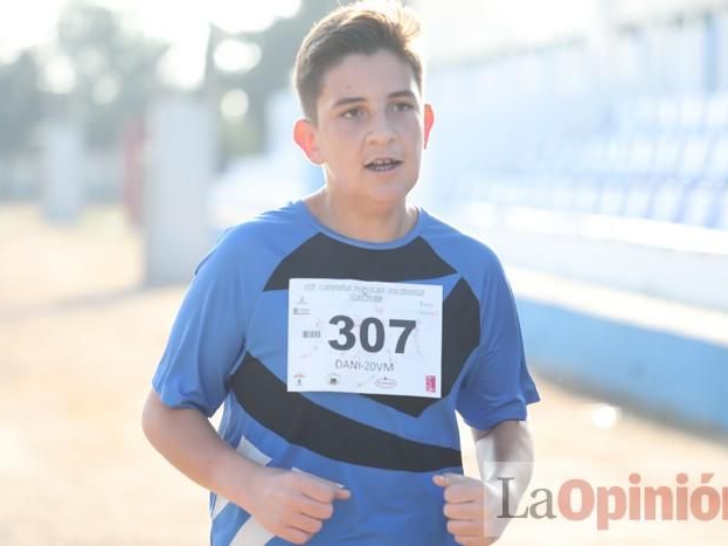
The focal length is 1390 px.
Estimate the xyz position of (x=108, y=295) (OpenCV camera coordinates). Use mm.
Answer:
(-3593, 312, 19580)

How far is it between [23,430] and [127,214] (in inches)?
1309

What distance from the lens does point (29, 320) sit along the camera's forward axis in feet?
53.4

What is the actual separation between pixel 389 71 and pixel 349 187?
22 cm

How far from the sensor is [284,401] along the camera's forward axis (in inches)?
96.2

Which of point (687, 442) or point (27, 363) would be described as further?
point (27, 363)

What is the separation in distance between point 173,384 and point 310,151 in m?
0.53

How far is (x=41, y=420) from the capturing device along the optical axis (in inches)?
374

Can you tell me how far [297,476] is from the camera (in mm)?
2311

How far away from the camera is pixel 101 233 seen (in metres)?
37.8

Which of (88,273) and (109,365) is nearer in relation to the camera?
(109,365)

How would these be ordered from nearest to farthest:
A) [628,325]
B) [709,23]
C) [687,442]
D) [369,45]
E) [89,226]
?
[369,45]
[687,442]
[628,325]
[709,23]
[89,226]

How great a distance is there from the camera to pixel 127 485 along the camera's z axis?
7450mm

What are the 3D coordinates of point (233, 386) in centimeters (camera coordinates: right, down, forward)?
(-24, 20, 251)

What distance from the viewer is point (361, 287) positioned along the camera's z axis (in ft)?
8.18

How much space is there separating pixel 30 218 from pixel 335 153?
4769cm

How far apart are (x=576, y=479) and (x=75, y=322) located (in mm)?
10160

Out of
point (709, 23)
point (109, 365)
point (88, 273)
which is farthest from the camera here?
point (88, 273)

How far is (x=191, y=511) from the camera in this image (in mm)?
6868

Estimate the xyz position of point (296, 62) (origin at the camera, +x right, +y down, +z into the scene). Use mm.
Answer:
(-131, -406, 2690)

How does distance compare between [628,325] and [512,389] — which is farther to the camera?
[628,325]

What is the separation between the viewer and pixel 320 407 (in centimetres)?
243

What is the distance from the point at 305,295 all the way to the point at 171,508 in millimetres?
4704
